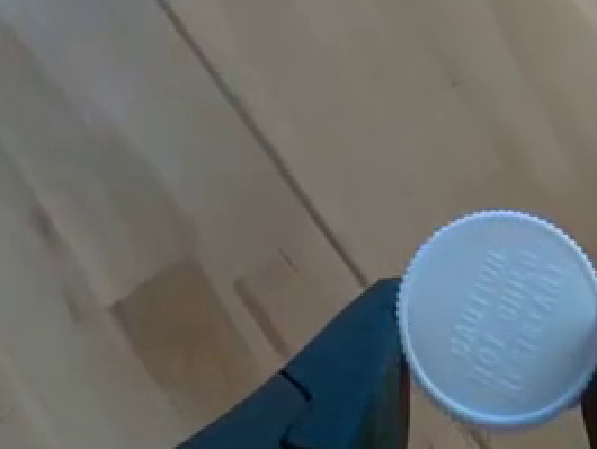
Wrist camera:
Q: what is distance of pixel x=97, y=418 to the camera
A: 11.7 in.
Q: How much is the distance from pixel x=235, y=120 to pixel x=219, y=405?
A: 4.7 in.
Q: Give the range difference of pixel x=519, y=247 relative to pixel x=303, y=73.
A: -3.2 in.
